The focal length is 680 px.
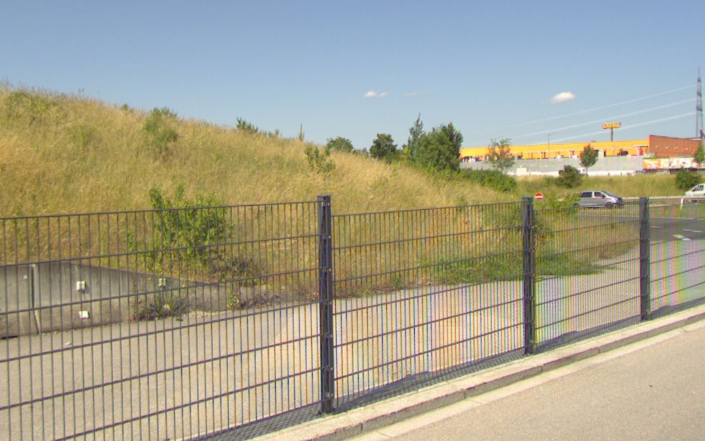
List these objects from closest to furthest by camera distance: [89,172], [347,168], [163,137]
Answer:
1. [89,172]
2. [163,137]
3. [347,168]

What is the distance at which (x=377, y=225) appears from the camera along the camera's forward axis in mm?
18712

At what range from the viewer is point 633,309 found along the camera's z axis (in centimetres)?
908

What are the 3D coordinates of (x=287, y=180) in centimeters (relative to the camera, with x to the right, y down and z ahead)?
(-181, -106, 1858)

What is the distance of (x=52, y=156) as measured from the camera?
15.5m

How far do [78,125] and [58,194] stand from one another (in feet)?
17.5

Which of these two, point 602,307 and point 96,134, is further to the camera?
point 96,134

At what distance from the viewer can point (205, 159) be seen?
1934 cm

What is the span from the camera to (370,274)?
11.3m

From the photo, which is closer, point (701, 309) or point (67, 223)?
point (701, 309)

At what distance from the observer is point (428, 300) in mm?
10264

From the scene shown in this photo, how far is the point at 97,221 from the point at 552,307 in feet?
28.1

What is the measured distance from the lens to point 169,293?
347 inches

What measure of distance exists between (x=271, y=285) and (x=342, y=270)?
3.85ft

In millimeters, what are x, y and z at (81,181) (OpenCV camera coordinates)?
(-5712, -779, 13612)

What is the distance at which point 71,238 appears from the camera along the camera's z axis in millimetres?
11698

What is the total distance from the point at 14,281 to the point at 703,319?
796 centimetres

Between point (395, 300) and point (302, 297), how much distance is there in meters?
1.41

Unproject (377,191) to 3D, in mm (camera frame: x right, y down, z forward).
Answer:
(751, -899, 22293)

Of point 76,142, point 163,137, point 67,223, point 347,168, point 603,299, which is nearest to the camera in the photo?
point 603,299

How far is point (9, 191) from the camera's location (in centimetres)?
1307

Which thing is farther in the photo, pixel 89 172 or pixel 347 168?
pixel 347 168

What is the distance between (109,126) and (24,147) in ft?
15.4
